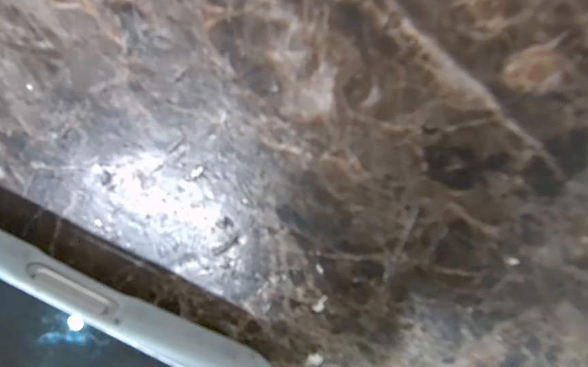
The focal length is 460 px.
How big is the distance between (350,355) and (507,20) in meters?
0.068

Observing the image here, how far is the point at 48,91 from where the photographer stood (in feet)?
0.290

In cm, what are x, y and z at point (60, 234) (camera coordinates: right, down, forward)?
(-5.4, 1.1, 10.0)

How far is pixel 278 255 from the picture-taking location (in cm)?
9.4

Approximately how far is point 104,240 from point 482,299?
0.079 m

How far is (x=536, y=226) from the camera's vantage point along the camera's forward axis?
8.5cm

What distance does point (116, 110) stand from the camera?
3.46 inches

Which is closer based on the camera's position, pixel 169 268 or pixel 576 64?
pixel 576 64

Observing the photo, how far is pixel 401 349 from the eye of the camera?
98 mm

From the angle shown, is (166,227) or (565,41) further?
(166,227)

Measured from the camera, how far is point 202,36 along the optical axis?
8.1 centimetres

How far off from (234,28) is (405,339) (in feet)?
0.220

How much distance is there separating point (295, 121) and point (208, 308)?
0.148 feet

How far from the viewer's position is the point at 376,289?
94mm

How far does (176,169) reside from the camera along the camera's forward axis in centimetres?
9.1

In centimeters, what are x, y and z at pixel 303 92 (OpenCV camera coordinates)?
(0.1, -1.5, 8.2)

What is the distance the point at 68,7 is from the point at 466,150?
77 millimetres

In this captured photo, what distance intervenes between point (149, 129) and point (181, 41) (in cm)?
1.8

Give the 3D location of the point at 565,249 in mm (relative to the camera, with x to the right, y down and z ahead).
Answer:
(48, 11, 86)

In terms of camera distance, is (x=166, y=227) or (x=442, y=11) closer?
(x=442, y=11)

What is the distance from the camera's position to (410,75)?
0.260ft
